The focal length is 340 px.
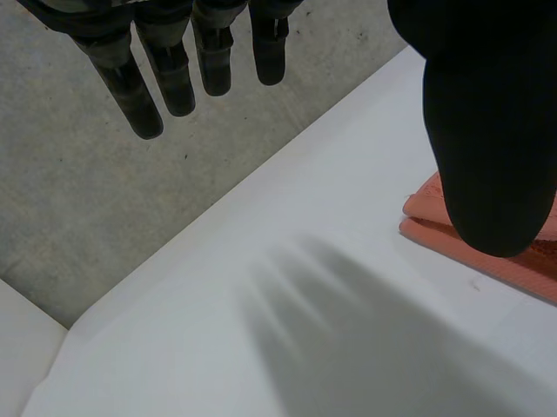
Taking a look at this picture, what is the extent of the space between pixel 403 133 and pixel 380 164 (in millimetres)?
57

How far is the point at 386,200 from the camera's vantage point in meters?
0.28

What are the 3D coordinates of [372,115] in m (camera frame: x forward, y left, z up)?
(0.478, -0.130, 0.134)

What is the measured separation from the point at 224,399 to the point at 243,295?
95 millimetres

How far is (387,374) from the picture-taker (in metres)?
0.16

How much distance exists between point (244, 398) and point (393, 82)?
0.51 meters

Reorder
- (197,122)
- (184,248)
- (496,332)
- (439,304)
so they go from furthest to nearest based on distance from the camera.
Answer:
(197,122) → (184,248) → (439,304) → (496,332)

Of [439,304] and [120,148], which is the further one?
[120,148]

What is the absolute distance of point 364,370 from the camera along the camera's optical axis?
17.4cm

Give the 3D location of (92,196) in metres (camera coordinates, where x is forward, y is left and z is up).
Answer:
(0.581, 0.319, 0.025)

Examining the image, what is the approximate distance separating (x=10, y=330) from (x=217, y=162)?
0.41 m

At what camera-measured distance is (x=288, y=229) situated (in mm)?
348

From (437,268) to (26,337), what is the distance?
57.6 cm

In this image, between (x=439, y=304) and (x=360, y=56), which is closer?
(x=439, y=304)

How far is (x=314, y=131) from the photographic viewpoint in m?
0.61

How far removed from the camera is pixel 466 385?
14.0 cm

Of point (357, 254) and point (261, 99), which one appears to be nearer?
point (357, 254)

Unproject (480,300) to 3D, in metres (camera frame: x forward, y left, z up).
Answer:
(0.164, -0.097, -0.043)

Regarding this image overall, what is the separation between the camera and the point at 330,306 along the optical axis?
22.5 centimetres

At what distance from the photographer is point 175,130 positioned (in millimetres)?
602

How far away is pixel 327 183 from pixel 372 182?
0.07 meters

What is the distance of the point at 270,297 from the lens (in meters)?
0.28

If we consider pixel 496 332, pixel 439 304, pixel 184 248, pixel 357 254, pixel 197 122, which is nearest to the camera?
pixel 496 332
